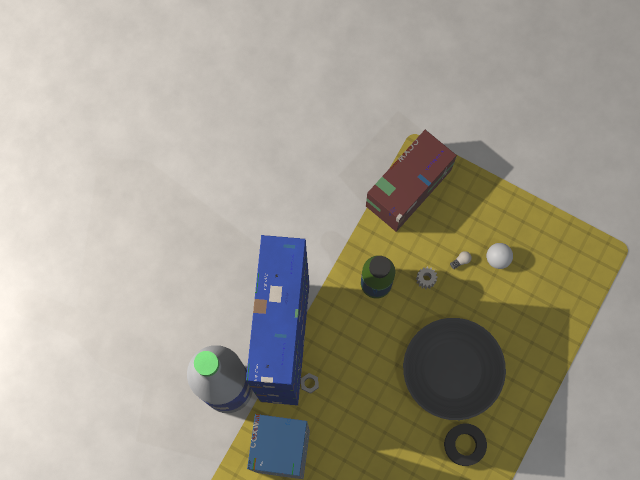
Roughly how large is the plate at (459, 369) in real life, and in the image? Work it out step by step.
True size ≈ 15.1 cm
Edges: (403, 369), (505, 369)
Apparent size = 505 - 403 = 102 px
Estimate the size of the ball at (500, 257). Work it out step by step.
True size ≈ 3.8 cm
Edges: (500, 243), (500, 268)
Apparent size = 268 - 243 = 25 px
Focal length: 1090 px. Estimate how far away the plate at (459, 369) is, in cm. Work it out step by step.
Depth = focal length * true size / apparent size = 1090 * 15.1 / 102 = 161.4 cm
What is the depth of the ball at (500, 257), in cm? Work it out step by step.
Depth = focal length * true size / apparent size = 1090 * 3.8 / 25 = 165.7 cm
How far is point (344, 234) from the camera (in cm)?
168.7
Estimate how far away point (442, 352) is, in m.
1.638
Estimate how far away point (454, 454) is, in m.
1.588
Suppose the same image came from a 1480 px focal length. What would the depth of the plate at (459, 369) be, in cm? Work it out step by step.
Depth = focal length * true size / apparent size = 1480 * 15.1 / 102 = 219.1 cm
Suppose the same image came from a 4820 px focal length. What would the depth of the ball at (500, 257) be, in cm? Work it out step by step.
Depth = focal length * true size / apparent size = 4820 * 3.8 / 25 = 732.6 cm
